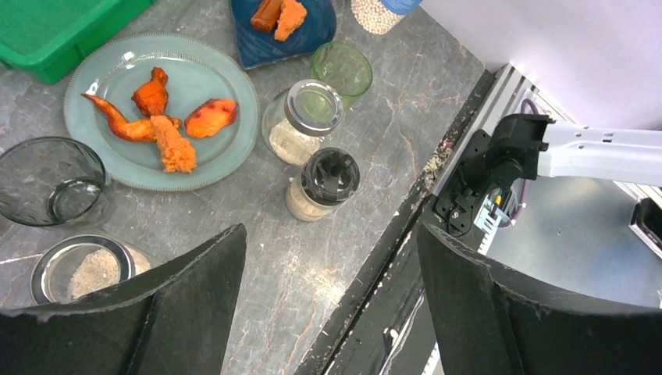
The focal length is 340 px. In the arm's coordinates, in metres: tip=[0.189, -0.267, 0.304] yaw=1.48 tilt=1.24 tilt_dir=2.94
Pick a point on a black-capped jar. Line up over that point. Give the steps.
Black-capped jar: pixel (324, 183)
Going straight down, the gripper lands at: (259, 282)
Gap right in the image: about 0.050 m
Gap up in the image: about 0.095 m
Image right, in the arm's axes = (cos(yaw), sin(yaw)) = (cos(1.48), sin(1.48)) = (0.091, 0.996)
Image up, in the arm's axes = (-sin(yaw), cos(yaw)) = (-0.996, 0.091)
Move = gap right * image right + gap up * image up = 0.050 * (0.091, 0.996) + 0.095 * (-0.996, 0.091) = (-0.090, 0.058) m
Target = tip + move = (0.189, -0.267) + (-0.090, 0.058) = (0.099, -0.209) m
Length of the move = sqrt((-0.090)^2 + 0.058^2) = 0.107 m
Already lined up (within 0.02 m)? 0.107 >= 0.02, so no
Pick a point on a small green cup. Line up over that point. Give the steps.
Small green cup: pixel (344, 70)
Going straight down, the gripper lands at: (259, 282)
Gap right in the image: about 0.090 m
Gap up in the image: about 0.288 m
Image right, in the arm's axes = (cos(yaw), sin(yaw)) = (cos(1.48), sin(1.48)) = (0.091, 0.996)
Image up, in the arm's axes = (-sin(yaw), cos(yaw)) = (-0.996, 0.091)
Move = gap right * image right + gap up * image up = 0.090 * (0.091, 0.996) + 0.288 * (-0.996, 0.091) = (-0.279, 0.116) m
Target = tip + move = (0.189, -0.267) + (-0.279, 0.116) = (-0.090, -0.151) m
Length of the move = sqrt((-0.279)^2 + 0.116^2) = 0.302 m
Already lined up (within 0.02 m)? 0.302 >= 0.02, so no
